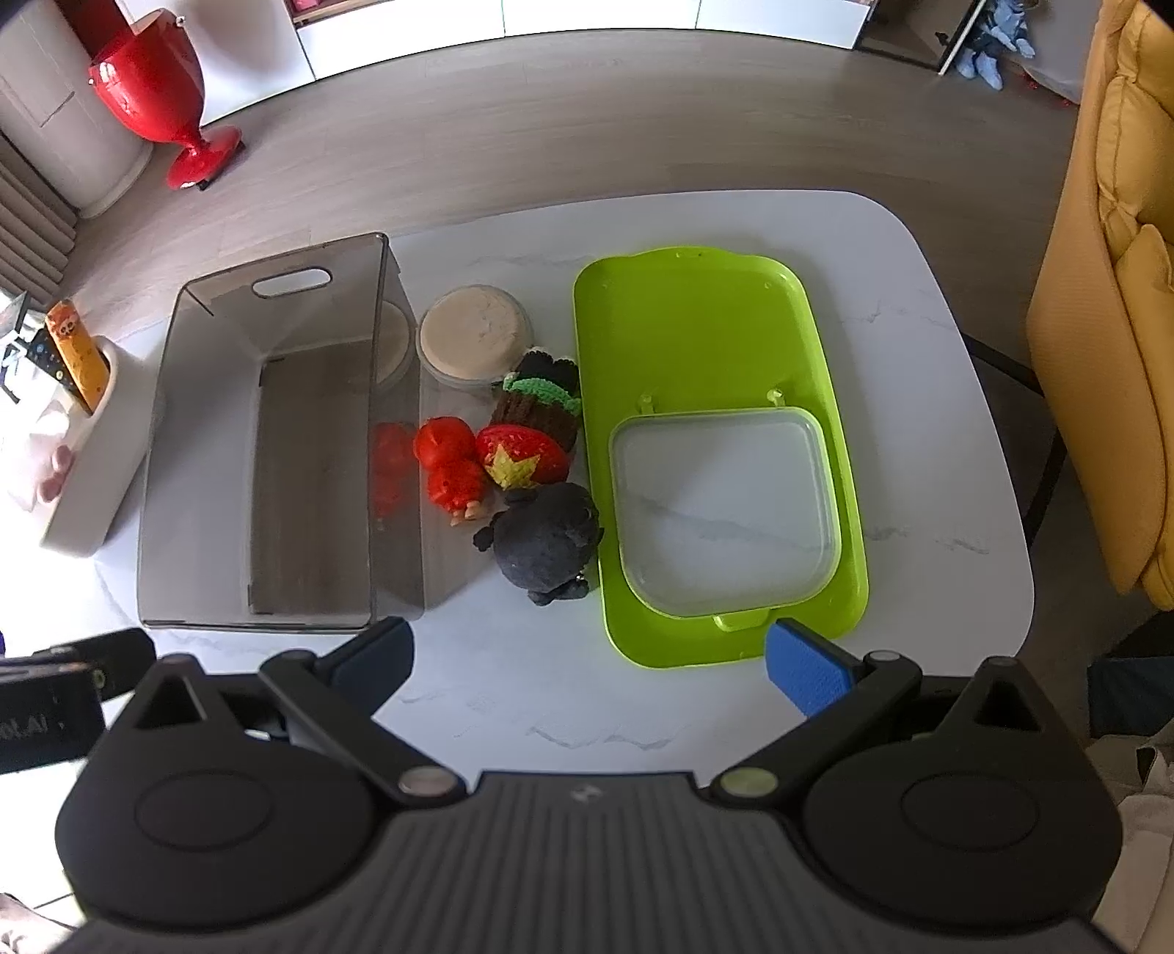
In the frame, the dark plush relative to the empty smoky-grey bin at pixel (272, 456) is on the right.
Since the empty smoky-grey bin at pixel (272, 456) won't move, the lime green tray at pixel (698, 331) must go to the left in the image to meet it.
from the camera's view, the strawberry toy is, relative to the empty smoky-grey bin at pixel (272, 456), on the right.
